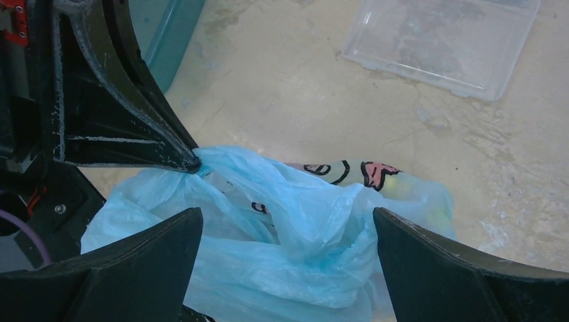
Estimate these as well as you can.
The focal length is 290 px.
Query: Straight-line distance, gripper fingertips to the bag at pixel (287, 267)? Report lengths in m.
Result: 0.034 metres
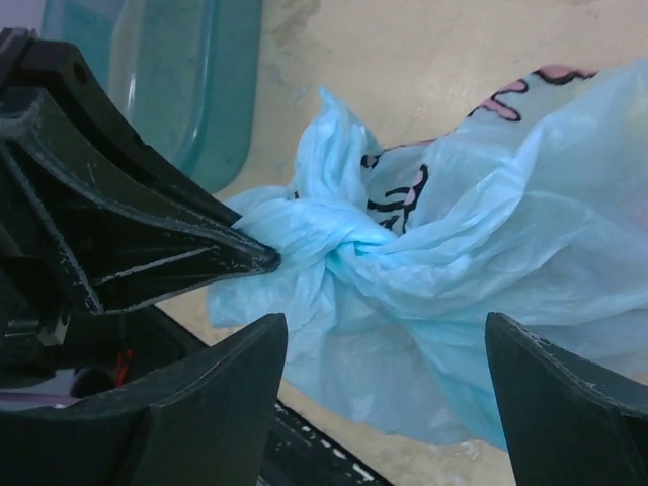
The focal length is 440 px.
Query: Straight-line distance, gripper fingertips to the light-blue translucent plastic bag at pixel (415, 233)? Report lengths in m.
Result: 0.043 metres
